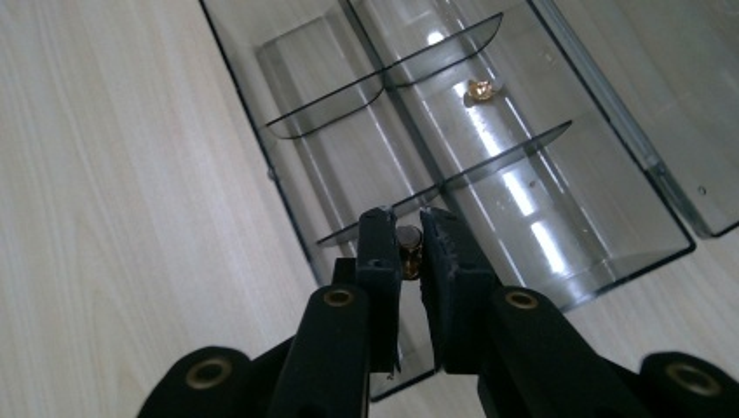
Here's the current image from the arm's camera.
What's the camera-distance offset of point column 671, row 169 beyond point column 539, row 324 in inches?
about 4.4 in
how far away is point column 666, row 51 from the camera in this shot
(Unit: inches)
about 7.2 in
Give me the depth of point column 553, row 237. (Unit: inches)
about 6.8 in
Find the distance between point column 323, row 159 and the camera. (Unit: inches)
about 7.5 in
Distance from point column 539, row 324 to point column 161, row 272 in inches?
about 7.2 in
Can you tell how far point column 234, row 331 is from the camera in inches?
about 7.0 in
Estimate the distance between the camera and point column 161, row 272. (Unit: inches)
about 7.4 in
